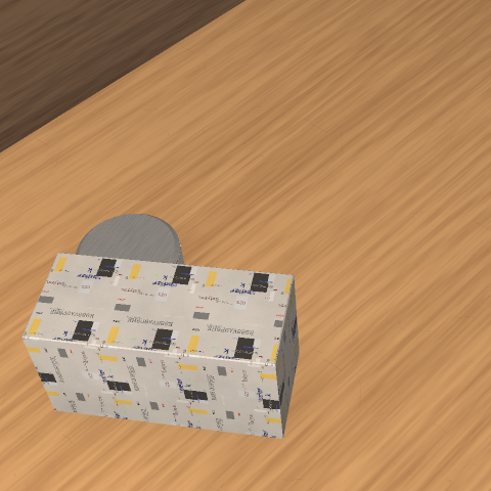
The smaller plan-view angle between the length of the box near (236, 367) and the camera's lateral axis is 11°.
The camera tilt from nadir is 42°.
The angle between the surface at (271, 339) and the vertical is 90°.
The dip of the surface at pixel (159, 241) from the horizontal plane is 0°.
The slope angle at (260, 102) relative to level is 0°.
